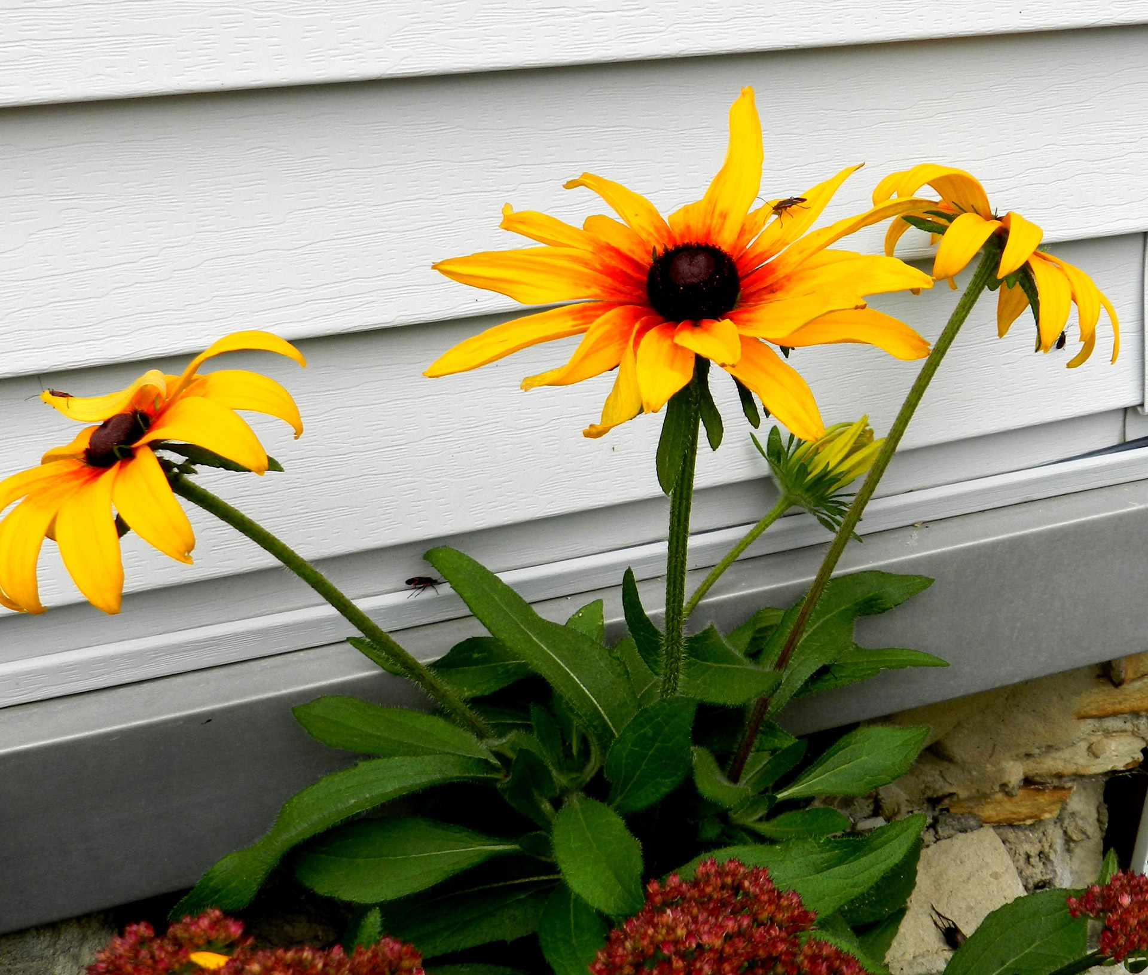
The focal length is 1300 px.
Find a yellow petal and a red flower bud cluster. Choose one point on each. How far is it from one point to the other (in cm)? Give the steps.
Yellow petal: at (545, 275), depth ≈ 27.4 cm
Red flower bud cluster: at (721, 929), depth ≈ 27.4 cm
Offset in the image plane ≈ 14.3 cm
Depth offset = 27.4 - 27.4 = 0.0 cm
Distance = √(offset in the image plane² + depth offset²) = √(14.3² + 0.0²) = 14.3 cm
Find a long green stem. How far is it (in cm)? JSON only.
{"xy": [867, 491], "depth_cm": 32.4}
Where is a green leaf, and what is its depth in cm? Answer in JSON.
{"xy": [321, 816], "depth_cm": 32.7}
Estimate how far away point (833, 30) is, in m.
0.367
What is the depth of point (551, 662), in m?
0.351
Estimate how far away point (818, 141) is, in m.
0.384
